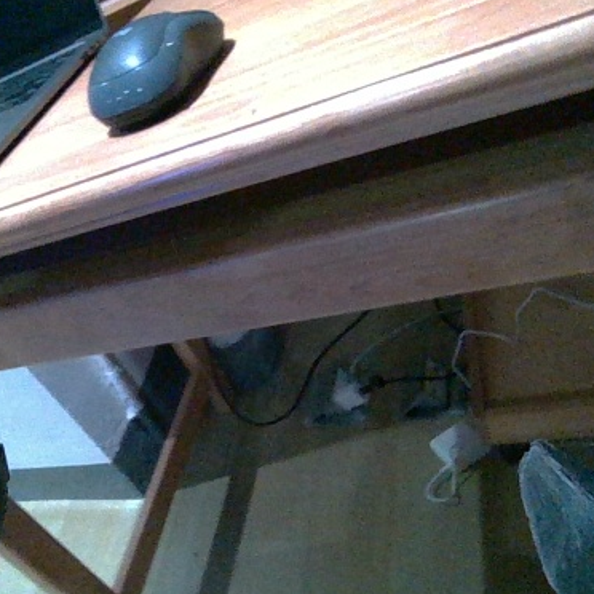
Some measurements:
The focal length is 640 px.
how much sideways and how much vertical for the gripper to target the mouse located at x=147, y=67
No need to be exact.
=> Needs 4 centimetres to the left and 2 centimetres up to point at the mouse located at x=147, y=67.
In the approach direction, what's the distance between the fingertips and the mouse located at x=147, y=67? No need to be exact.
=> 25 centimetres forward.
